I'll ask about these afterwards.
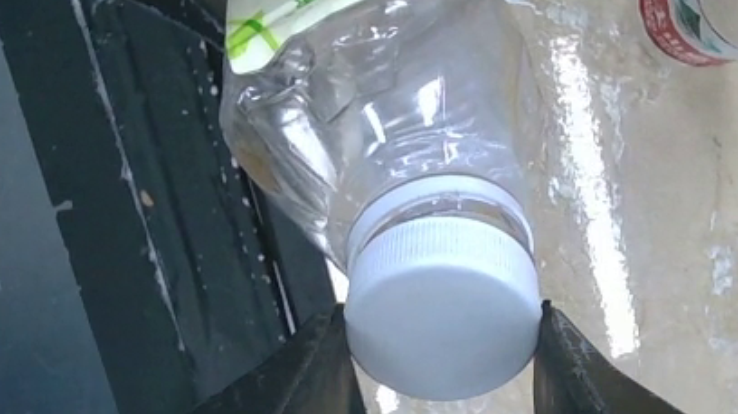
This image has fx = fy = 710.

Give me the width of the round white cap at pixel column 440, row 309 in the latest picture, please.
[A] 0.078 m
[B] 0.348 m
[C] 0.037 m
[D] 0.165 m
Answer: [C]
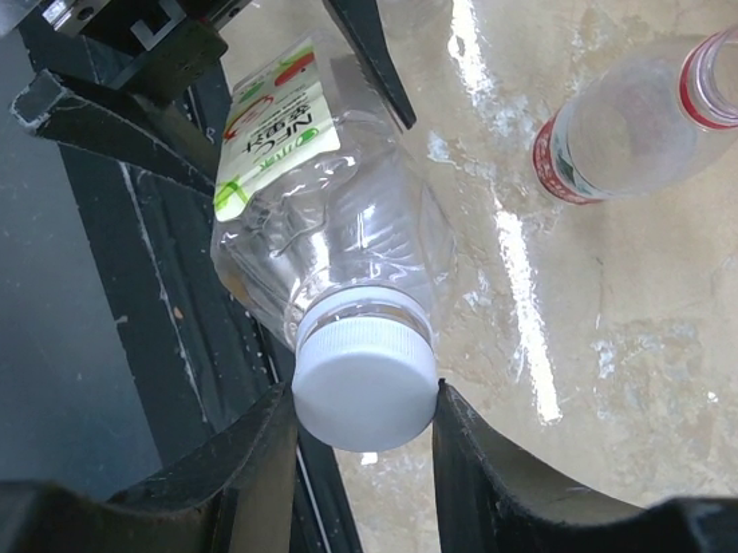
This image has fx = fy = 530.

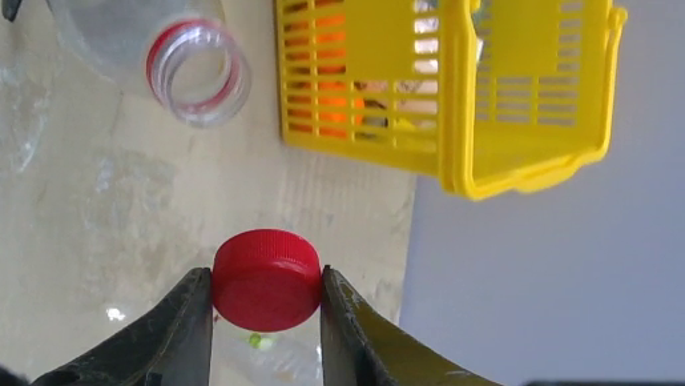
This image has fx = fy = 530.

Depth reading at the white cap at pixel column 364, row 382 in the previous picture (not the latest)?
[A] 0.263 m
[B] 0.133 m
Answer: [B]
